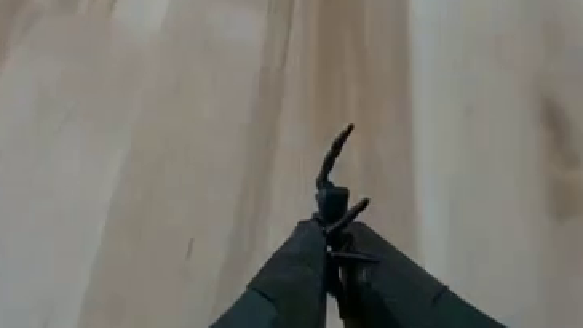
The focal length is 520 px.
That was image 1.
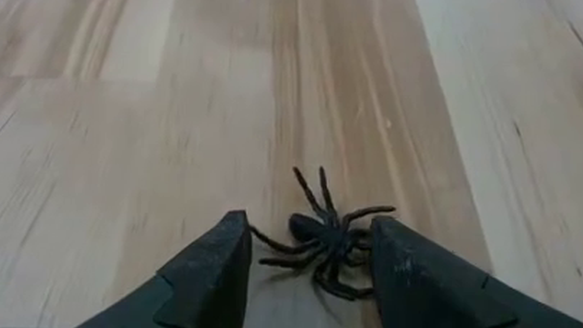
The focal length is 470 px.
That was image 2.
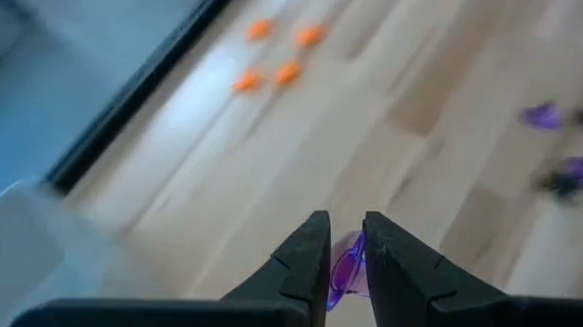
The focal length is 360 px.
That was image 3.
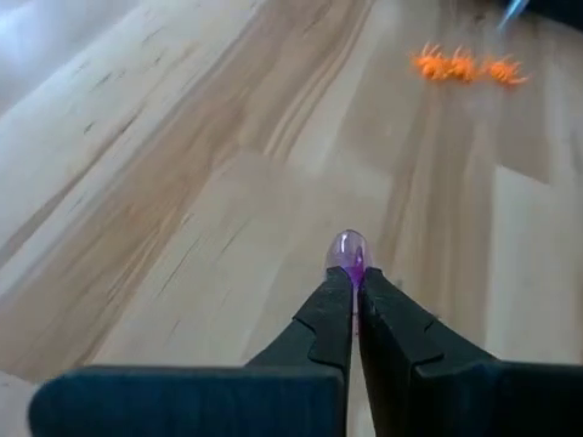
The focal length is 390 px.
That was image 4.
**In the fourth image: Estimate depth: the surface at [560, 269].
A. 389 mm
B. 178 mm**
B

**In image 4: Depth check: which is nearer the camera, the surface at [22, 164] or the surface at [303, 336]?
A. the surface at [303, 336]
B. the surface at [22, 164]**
A

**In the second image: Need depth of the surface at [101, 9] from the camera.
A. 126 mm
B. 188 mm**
A

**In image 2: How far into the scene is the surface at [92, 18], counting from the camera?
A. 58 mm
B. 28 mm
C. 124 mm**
C

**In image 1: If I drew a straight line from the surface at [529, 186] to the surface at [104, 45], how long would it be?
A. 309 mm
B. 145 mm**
B

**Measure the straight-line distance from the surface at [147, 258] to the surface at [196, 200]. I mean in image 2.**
16 mm

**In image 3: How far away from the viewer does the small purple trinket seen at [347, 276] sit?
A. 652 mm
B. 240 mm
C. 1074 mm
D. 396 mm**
B

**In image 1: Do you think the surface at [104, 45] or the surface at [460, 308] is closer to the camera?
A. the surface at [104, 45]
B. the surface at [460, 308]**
B

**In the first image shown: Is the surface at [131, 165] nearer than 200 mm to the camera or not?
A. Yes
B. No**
A

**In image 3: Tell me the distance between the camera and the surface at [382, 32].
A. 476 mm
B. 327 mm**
B

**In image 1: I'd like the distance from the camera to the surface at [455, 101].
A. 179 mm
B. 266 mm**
A

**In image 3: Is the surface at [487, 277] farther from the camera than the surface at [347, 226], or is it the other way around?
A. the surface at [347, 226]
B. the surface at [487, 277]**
A

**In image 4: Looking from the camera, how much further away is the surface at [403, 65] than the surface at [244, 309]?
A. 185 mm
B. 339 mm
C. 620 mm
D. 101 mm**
D

